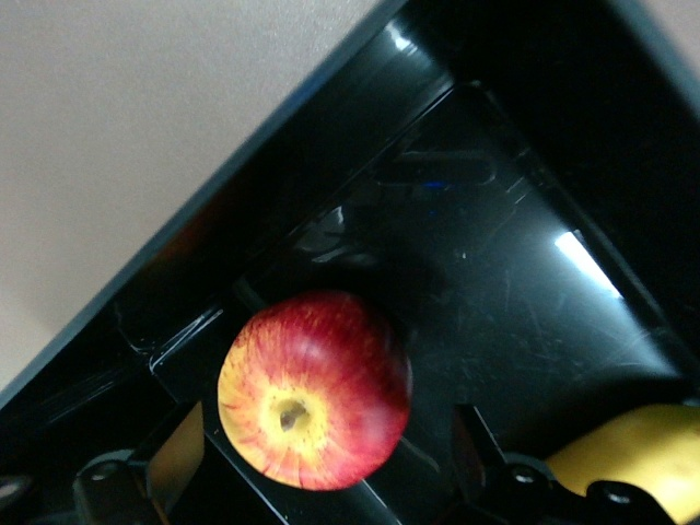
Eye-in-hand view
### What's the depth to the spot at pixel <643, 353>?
18.1 centimeters

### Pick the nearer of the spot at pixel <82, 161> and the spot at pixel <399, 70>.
the spot at pixel <399, 70>

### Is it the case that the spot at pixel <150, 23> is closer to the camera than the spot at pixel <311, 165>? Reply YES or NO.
NO

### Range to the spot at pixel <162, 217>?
21.4 centimeters

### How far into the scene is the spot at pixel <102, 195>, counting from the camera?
21.9 centimeters

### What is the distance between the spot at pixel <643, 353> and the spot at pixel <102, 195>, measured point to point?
26.9 centimeters

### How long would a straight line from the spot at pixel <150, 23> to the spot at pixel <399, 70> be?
14.5 centimeters

